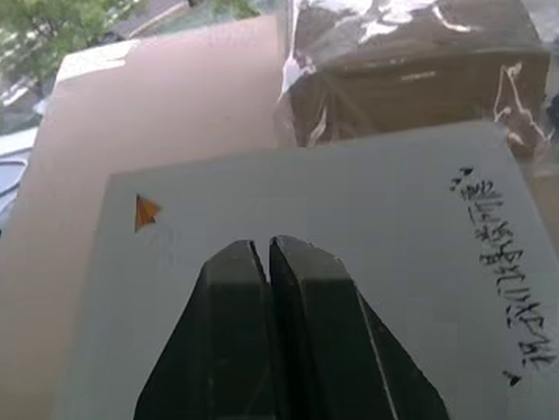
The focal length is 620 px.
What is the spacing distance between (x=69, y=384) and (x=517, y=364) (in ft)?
0.285

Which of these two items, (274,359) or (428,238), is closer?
(274,359)

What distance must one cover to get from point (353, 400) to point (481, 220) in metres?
0.085

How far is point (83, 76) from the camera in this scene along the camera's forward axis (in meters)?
0.589

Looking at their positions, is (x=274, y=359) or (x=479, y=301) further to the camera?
(x=479, y=301)

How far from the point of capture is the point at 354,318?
72 millimetres

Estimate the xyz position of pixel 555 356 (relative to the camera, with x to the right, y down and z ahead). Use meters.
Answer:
(0.049, 0.026, 0.116)

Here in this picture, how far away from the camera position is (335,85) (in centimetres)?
37.7

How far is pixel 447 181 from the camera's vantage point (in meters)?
0.147

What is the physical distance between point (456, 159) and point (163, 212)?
0.072m

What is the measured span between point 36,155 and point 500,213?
0.432m

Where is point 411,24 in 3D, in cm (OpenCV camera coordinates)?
(7.1, -10.2, 35.3)

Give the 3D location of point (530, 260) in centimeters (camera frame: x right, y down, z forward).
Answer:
(5.0, 1.0, 13.2)

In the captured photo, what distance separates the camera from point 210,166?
0.163 meters

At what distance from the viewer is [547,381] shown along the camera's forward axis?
11.2cm

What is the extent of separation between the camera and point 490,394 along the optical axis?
0.109m

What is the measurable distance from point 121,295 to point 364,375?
8.7 cm

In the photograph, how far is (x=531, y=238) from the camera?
0.135 m

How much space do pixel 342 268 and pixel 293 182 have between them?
0.227 feet

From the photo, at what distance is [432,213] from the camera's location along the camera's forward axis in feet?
0.457
